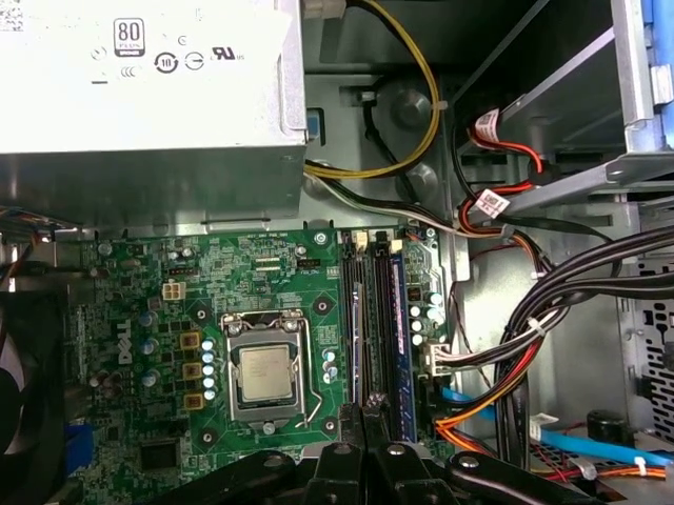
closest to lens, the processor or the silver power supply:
silver power supply
